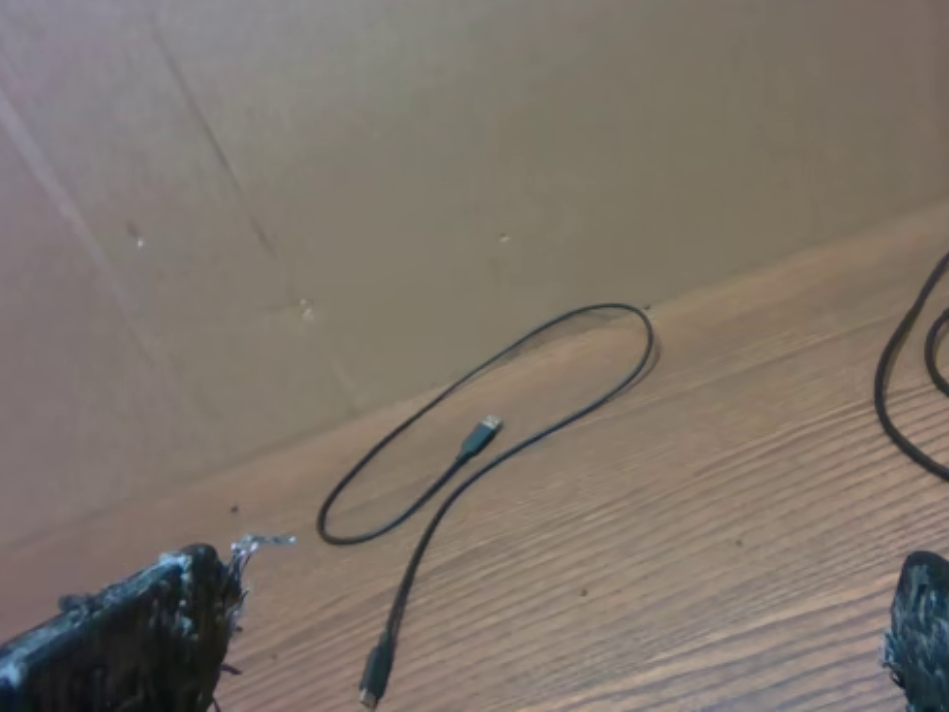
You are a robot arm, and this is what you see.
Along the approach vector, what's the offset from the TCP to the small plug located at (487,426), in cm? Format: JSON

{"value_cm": 37.6}

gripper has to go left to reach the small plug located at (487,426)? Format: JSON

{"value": true}

